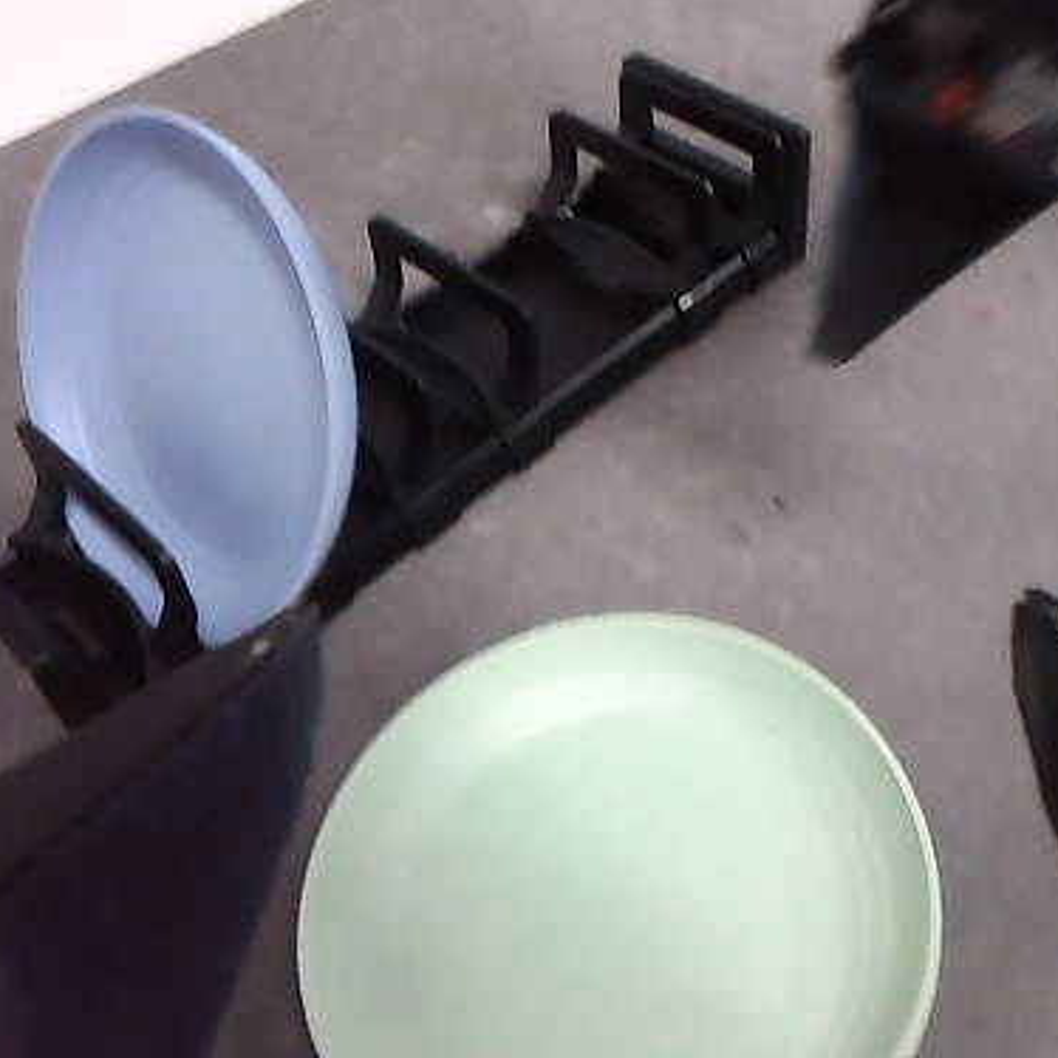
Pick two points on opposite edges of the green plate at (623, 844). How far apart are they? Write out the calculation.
True size ≈ 19.9 cm
Edge pixels: (318, 835), (929, 835)
Size in the image = 929 - 318 = 611 px
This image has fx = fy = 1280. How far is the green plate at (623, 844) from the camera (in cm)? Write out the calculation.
Depth = focal length * true size / size in the image = 1280 * 19.9 / 611 = 41.7 cm
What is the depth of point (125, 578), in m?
0.502
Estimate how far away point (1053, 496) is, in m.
0.542
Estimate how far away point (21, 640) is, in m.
0.423
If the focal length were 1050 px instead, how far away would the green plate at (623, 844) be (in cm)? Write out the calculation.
Depth = focal length * true size / size in the image = 1050 * 19.9 / 611 = 34.2 cm
